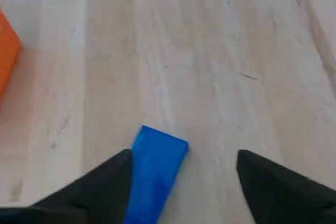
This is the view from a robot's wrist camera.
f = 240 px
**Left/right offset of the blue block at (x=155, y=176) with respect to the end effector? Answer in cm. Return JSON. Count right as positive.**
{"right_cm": -1.5}

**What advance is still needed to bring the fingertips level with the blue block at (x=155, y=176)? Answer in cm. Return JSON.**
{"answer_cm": 2.7}

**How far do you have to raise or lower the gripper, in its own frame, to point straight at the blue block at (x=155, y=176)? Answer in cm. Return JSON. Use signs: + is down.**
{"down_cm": 2.8}

